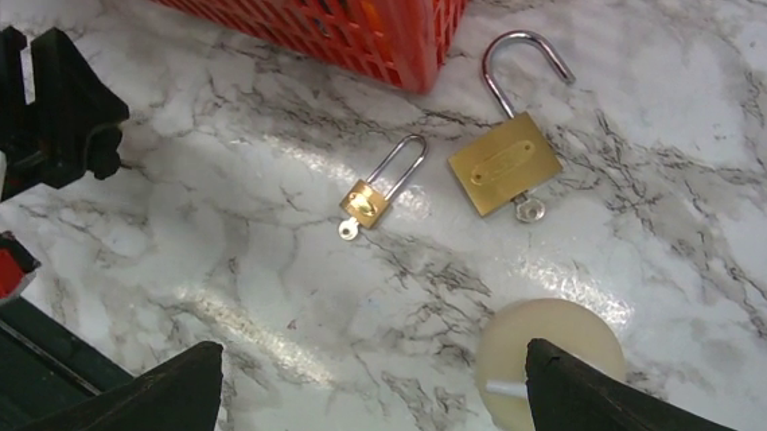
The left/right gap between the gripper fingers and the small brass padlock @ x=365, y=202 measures 14 millimetres left.
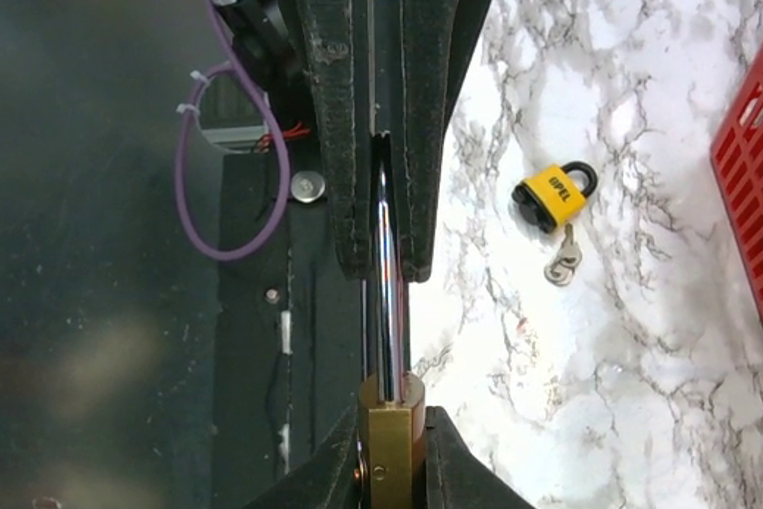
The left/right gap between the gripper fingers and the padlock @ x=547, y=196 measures 108 millimetres right.
